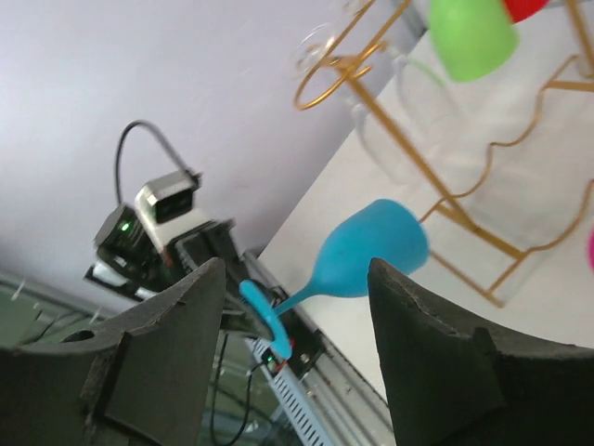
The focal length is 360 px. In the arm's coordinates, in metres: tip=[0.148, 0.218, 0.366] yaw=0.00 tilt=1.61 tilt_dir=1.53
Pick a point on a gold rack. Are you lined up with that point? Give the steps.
Gold rack: at (347, 65)
Where the gripper would land if lowered vertically: (547, 422)
Offset right in the picture ~ 0.020 m (measured parallel to the ground, though from here the point appears left of the landing spot)
Offset up in the picture ~ 0.224 m
Picture right, in the arm's axes = (cos(yaw), sin(yaw)) = (cos(0.00), sin(0.00)) = (1.000, 0.000)
Picture up, in the arm's axes = (-sin(yaw), cos(yaw)) = (0.000, 1.000)
Move = offset right * picture right + offset up * picture up = 0.020 * (1.000, 0.000) + 0.224 * (0.000, 1.000) = (0.020, 0.224) m
New position = tip + move = (0.148, 0.218) + (0.020, 0.224) = (0.168, 0.442) m
Distance to move = sqrt(0.020**2 + 0.224**2) = 0.225 m
Lined up (within 0.02 m)? 0.225 >= 0.02, so no
